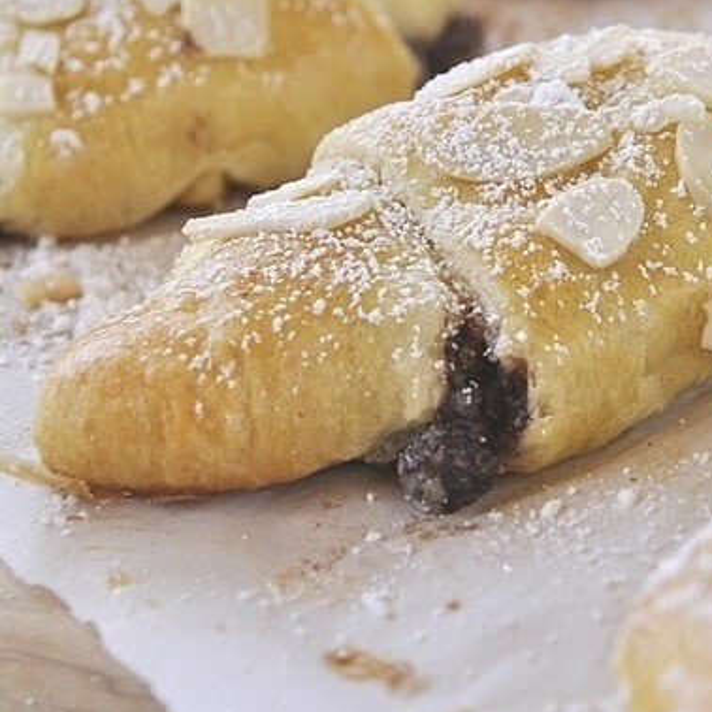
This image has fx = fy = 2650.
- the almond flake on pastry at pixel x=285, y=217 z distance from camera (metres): 0.293
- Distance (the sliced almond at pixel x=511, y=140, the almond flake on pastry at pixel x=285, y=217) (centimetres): 2.8
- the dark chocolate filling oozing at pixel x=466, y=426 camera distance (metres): 0.283
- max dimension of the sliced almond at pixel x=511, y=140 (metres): 0.022
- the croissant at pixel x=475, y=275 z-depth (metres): 0.288
